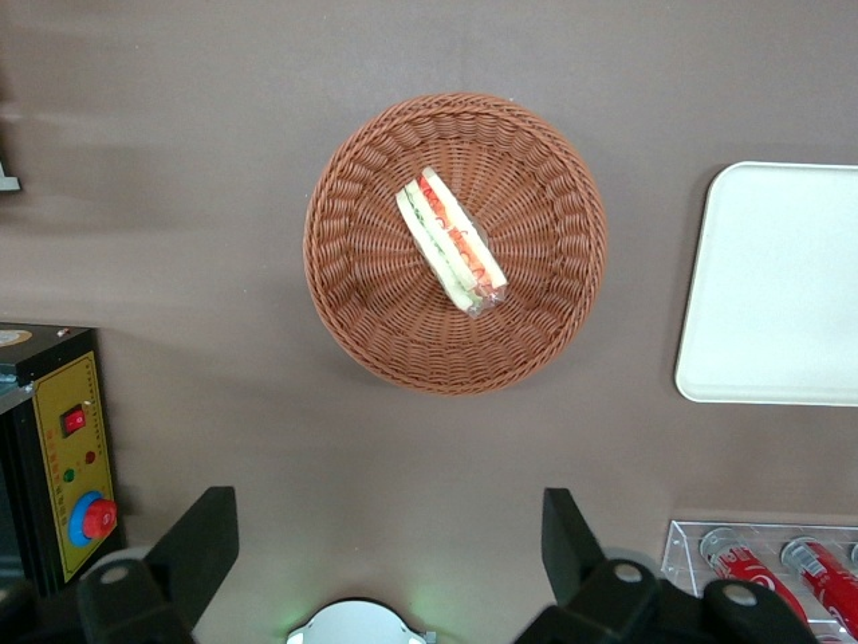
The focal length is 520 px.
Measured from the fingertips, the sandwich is 32 centimeters away.
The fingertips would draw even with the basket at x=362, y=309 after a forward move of 40 centimeters.
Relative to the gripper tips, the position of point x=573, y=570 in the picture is lower.
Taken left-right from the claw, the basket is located 6 centimeters left.
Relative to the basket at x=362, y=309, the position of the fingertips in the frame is lower.
